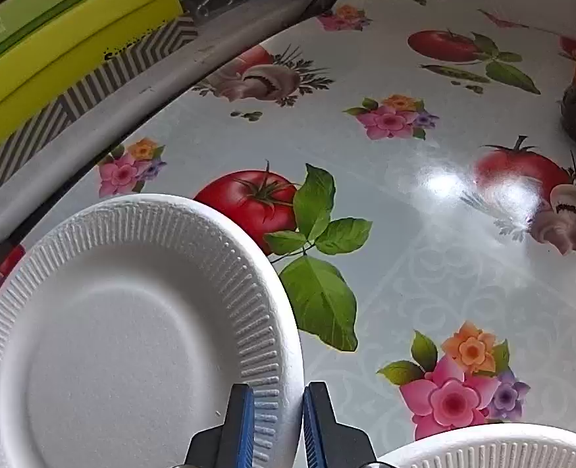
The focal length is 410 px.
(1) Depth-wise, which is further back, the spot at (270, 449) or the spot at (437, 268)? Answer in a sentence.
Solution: The spot at (437, 268), it's more distant.
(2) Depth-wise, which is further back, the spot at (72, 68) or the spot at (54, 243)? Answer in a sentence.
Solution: The spot at (72, 68), it's more distant.
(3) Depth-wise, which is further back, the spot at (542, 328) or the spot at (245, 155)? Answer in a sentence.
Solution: The spot at (245, 155), it's more distant.
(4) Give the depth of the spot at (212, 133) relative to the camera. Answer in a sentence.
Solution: That's 276 mm.
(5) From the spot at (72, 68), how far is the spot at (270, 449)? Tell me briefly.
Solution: Around 378 mm.
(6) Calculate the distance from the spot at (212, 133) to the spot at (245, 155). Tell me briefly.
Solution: ~41 mm
